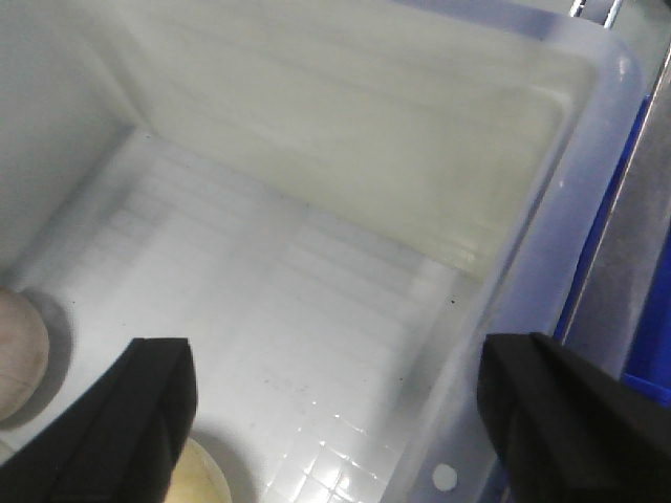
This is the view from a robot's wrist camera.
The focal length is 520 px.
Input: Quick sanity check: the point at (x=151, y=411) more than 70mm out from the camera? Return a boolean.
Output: true
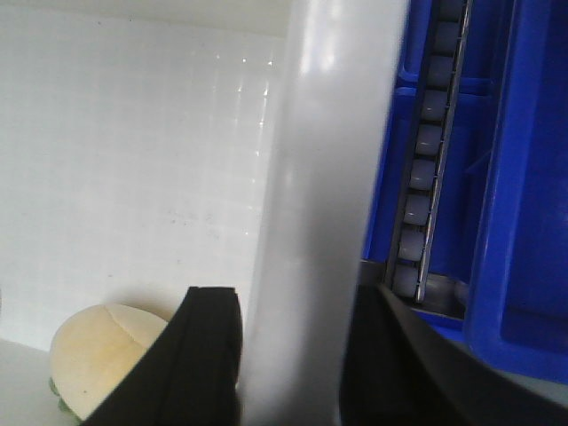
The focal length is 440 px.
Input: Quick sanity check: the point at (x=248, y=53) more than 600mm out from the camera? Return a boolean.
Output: false
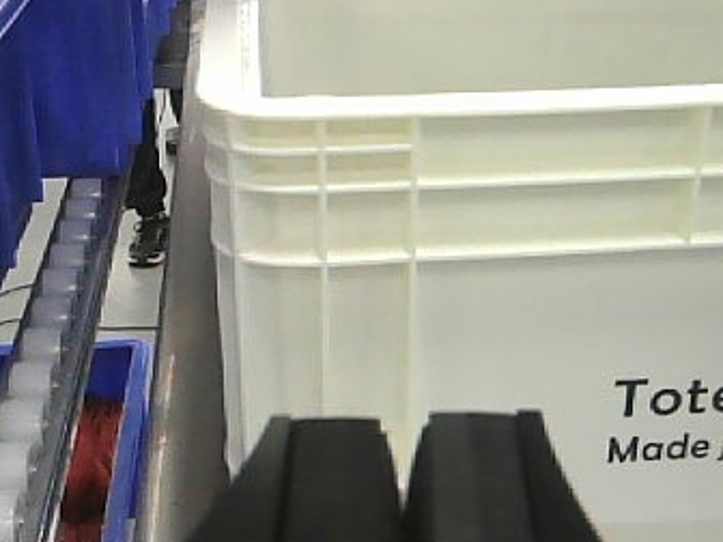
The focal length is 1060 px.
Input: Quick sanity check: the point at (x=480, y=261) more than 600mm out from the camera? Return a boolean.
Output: false
